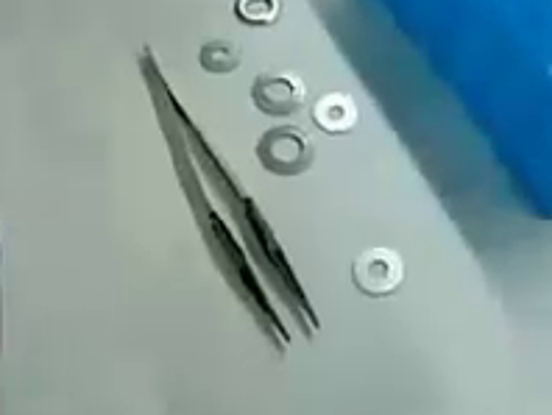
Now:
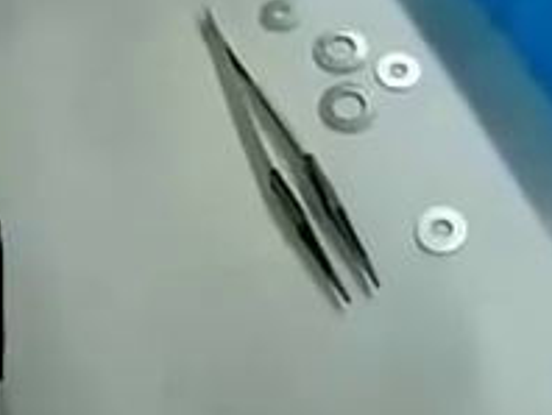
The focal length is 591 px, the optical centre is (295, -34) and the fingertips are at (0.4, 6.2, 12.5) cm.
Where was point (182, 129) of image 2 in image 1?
[122, 169]
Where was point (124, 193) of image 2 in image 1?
[65, 232]
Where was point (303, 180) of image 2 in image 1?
[243, 223]
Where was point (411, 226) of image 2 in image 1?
[348, 268]
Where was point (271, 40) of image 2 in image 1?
[210, 81]
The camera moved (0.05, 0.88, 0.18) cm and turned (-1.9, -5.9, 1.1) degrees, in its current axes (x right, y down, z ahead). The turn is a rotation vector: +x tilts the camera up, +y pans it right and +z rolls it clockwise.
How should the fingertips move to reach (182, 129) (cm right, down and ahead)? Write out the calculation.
In image 1: (122, 169)
Lens distortion: too large to triangulate
Depth by eye ~ 19.5 cm
Right of the camera ~ -3.9 cm
Down from the camera ~ 5.6 cm
Offset = (right, down, depth) - fingertips = (-3.9, 5.6, 19.5) - (0.4, 6.2, 12.5) = (-4.3, -0.6, 7.0) cm
Would closing now pinch that exact spot? no
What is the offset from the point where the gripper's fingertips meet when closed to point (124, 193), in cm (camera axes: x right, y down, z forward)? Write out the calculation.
In image 1: (65, 232)
Lens distortion: too large to triangulate
Depth by eye ~ 17.7 cm
Right of the camera ~ -5.6 cm
Down from the camera ~ 7.4 cm
Offset = (right, down, depth) - fingertips = (-5.6, 7.4, 17.7) - (0.4, 6.2, 12.5) = (-6.0, 1.2, 5.2) cm
Would closing now pinch that exact spot? no
